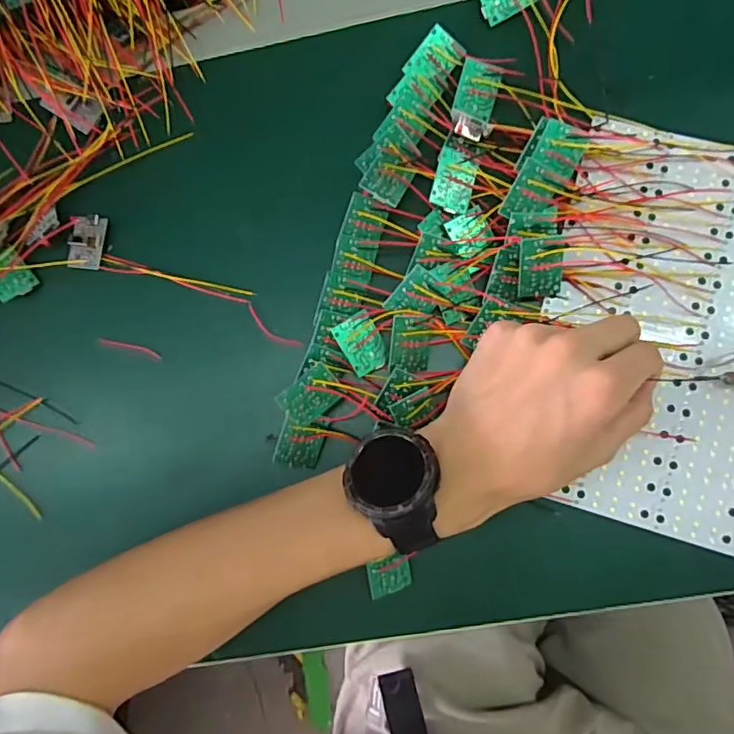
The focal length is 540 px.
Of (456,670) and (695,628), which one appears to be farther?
(695,628)

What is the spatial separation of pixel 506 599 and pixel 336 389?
0.170 meters

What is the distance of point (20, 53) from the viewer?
34.6 cm

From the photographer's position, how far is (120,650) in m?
0.276

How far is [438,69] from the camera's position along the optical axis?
34.1 centimetres

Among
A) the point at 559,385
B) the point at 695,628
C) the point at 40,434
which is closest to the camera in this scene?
the point at 559,385

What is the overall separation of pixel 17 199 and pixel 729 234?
467 mm

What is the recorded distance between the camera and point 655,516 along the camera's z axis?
31.9 centimetres

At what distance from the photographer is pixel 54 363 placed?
1.183 ft

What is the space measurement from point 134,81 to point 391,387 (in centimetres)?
27.5

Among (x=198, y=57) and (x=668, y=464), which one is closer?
(x=668, y=464)

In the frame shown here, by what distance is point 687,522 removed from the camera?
1.038ft

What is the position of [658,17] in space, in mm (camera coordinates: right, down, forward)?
(186, -224, 335)

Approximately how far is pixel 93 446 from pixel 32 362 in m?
0.071

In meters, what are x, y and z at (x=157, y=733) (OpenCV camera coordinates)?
(-0.394, 0.686, 1.038)

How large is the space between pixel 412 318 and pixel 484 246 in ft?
0.212

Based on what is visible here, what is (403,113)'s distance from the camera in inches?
13.27

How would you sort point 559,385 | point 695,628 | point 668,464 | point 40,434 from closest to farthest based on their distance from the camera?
point 559,385 → point 668,464 → point 40,434 → point 695,628

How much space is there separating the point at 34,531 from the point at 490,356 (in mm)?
311

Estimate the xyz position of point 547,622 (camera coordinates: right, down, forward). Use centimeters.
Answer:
(15.8, 22.3, 48.3)

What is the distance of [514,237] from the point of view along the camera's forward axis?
1.025 feet

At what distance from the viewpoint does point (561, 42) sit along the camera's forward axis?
0.337m

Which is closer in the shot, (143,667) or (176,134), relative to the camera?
(143,667)
